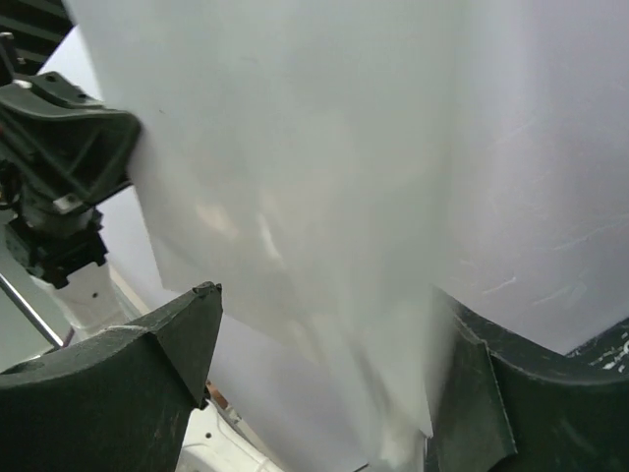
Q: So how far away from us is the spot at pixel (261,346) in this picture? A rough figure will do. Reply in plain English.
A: Its depth is about 79 centimetres.
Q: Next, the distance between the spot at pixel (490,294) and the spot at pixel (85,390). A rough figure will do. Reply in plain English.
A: ~68 centimetres
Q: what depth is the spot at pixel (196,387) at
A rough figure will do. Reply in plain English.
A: Around 12 centimetres.
